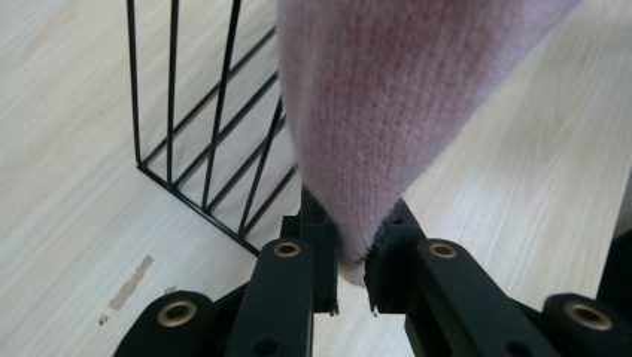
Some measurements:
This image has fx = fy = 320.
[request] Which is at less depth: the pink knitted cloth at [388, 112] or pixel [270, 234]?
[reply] the pink knitted cloth at [388, 112]
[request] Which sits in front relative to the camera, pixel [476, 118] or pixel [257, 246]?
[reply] pixel [257, 246]
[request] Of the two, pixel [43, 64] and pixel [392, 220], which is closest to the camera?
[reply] pixel [392, 220]
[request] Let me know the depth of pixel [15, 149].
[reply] 25 centimeters
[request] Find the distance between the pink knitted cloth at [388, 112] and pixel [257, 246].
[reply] 20 centimeters
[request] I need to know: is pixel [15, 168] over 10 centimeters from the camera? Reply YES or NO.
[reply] YES
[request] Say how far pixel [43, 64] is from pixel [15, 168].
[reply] 9 centimeters
